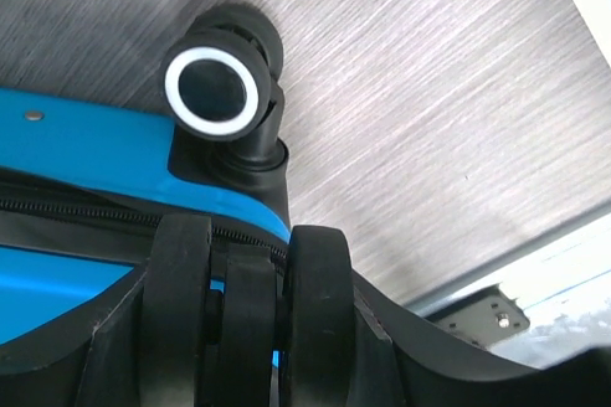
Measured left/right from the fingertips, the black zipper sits 0.076 meters to the left.
